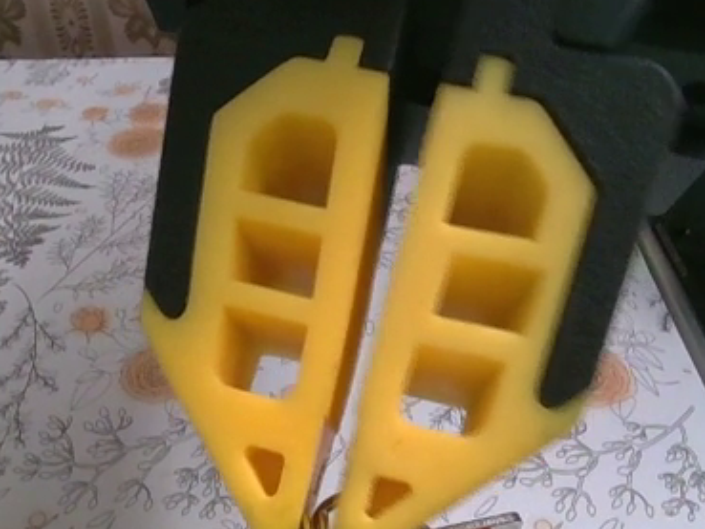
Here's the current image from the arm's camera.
Which would the camera see as farther away: the spot at pixel column 413, row 42 or the spot at pixel column 354, row 228?
spot at pixel column 413, row 42
depth of the spot at pixel column 8, row 272
Use centimetres. Number only.
40.3
Under 20 cm from the camera, the spot at pixel column 54, row 379? (Y/N)
N.
In this picture, how far from the camera is the spot at pixel column 375, row 67 (centimetres)? Number only.
9.1
Depth reading at the spot at pixel column 587, row 163 (centimetres)? Number only.
8.7
depth from camera for the spot at pixel column 379, row 71
Use centimetres. Number only.
9.1
Checking: how far is the spot at pixel column 354, row 228 from the spot at pixel column 379, row 71 (centimetres)? Number only.
1.9
